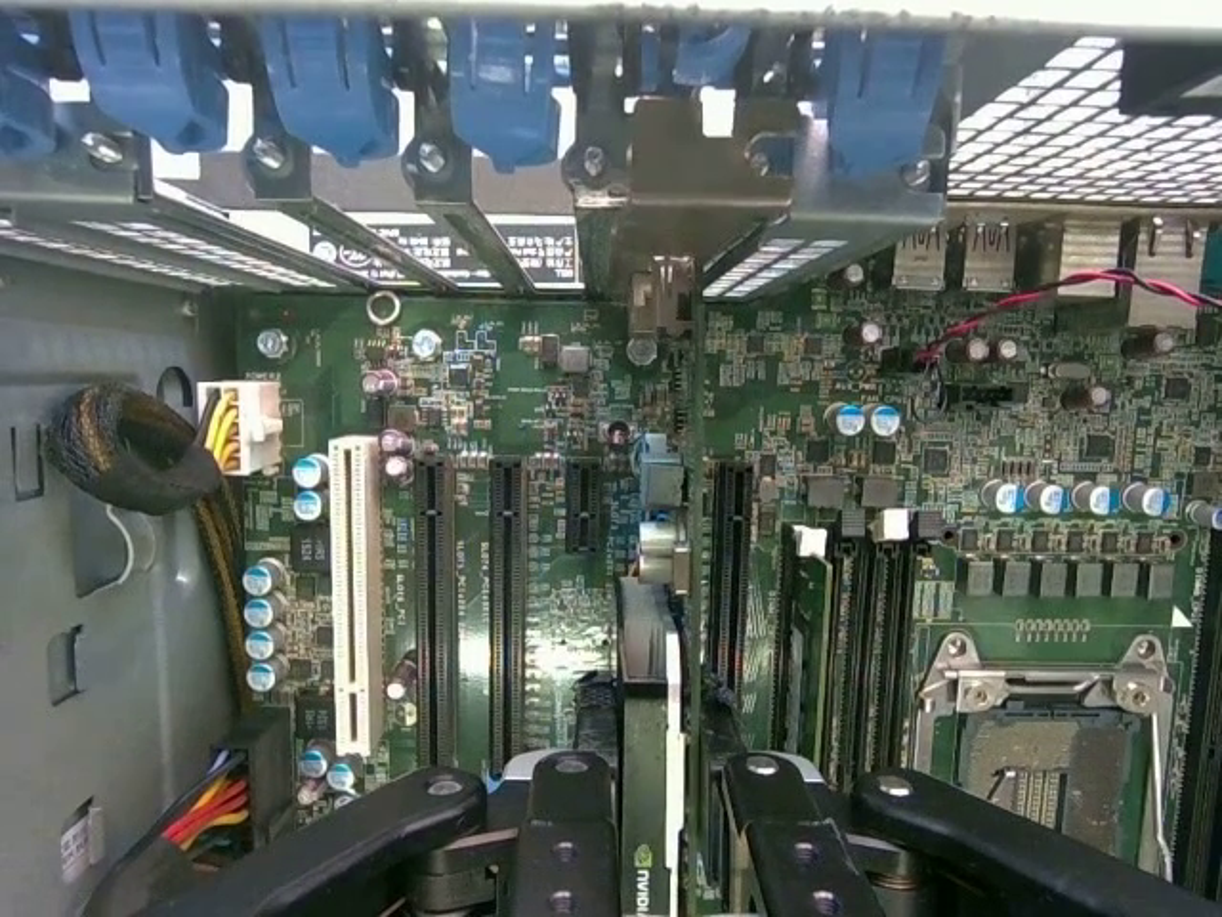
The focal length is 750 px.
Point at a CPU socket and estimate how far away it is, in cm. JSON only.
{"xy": [1041, 736], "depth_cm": 21.8}
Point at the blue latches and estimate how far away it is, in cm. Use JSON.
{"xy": [325, 77], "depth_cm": 7.9}
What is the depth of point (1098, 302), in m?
0.186
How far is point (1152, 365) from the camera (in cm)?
20.8
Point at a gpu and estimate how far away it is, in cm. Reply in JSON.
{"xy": [650, 688], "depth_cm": 13.0}
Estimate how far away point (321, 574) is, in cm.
21.0
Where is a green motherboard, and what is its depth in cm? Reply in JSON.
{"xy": [535, 411], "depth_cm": 20.7}
